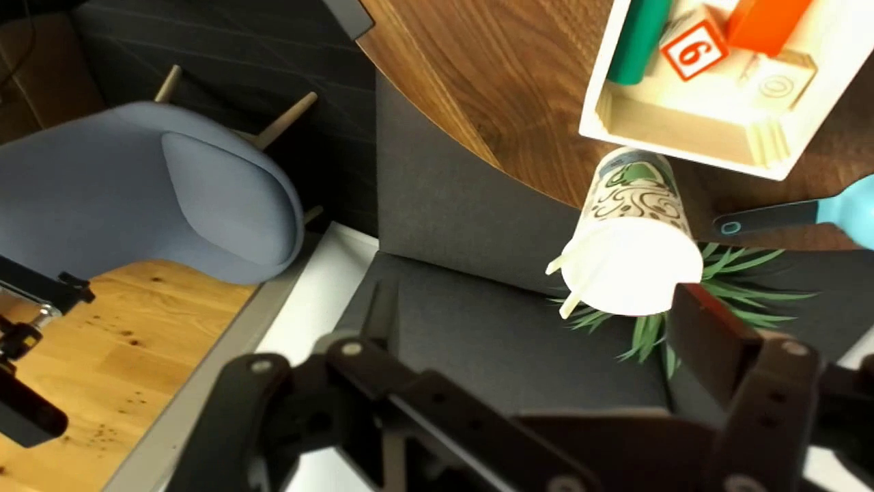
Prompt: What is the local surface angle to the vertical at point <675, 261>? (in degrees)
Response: approximately 88 deg

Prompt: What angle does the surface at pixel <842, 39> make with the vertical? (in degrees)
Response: approximately 9 deg

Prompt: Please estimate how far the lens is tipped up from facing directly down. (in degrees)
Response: approximately 47 deg

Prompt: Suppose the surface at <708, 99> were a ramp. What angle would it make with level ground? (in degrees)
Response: approximately 3 deg

